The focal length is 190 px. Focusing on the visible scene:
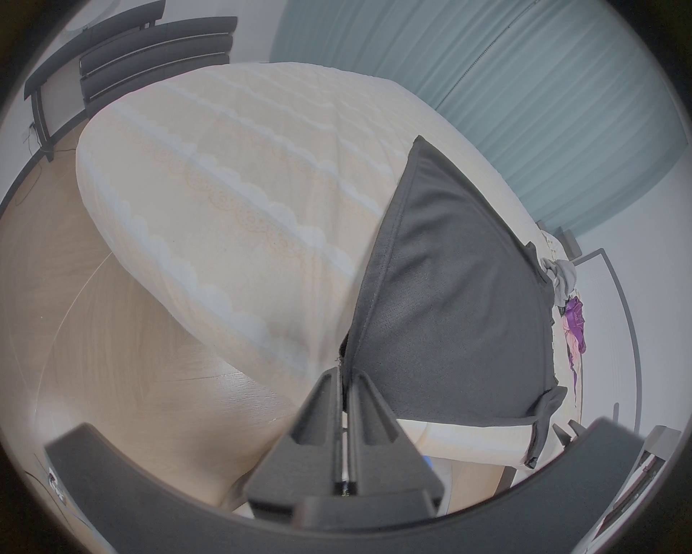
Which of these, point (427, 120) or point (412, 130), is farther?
point (427, 120)

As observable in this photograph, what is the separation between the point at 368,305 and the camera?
13.3cm

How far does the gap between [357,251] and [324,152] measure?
12.3 cm

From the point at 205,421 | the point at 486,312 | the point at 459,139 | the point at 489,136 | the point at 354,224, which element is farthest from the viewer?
the point at 489,136

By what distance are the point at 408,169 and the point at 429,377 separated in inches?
10.09

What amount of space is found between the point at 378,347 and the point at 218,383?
48.8cm

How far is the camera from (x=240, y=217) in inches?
4.66

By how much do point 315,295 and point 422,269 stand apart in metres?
0.108

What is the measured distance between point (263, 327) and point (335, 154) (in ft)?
0.622

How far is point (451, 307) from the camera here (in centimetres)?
17.5

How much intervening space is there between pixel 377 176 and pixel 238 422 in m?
0.615

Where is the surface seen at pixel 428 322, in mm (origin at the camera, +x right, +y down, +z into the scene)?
(74, 40, 155)

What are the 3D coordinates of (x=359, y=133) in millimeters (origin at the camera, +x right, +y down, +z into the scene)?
(21, -214, 236)

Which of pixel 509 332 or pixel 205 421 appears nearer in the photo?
pixel 509 332

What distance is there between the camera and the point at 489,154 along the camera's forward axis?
1046mm

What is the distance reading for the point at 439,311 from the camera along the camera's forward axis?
0.543 ft

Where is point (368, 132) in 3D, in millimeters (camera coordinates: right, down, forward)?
(36, -230, 250)

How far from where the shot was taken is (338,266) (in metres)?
0.138

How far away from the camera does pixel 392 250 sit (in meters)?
0.162

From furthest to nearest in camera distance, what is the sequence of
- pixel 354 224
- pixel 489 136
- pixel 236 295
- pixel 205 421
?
pixel 489 136 → pixel 205 421 → pixel 354 224 → pixel 236 295

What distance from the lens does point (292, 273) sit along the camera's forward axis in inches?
4.78

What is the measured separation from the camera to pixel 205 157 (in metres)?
0.120

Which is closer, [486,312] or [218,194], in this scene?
[218,194]
